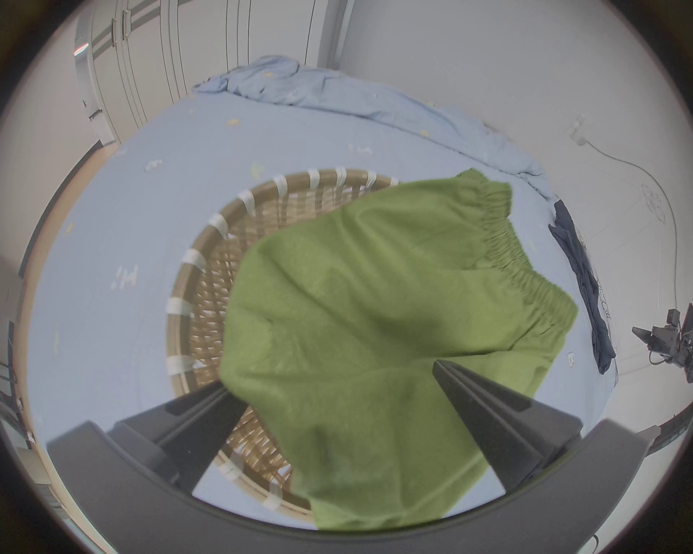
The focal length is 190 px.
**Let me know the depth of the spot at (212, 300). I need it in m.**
0.098

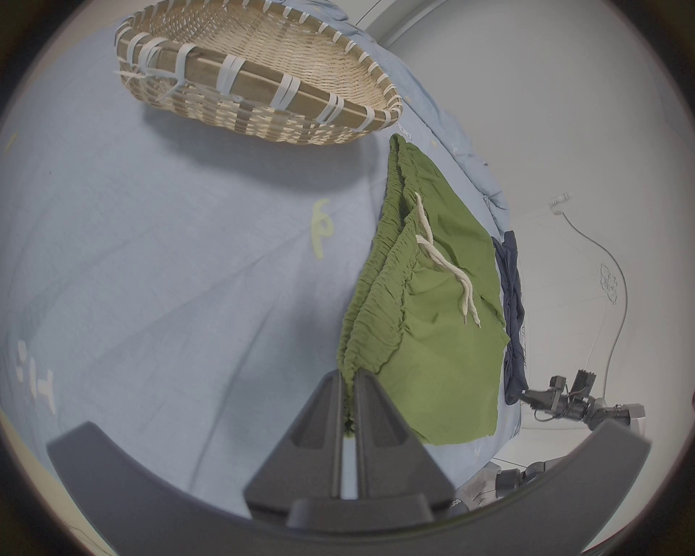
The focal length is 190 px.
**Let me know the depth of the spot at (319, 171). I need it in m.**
0.156

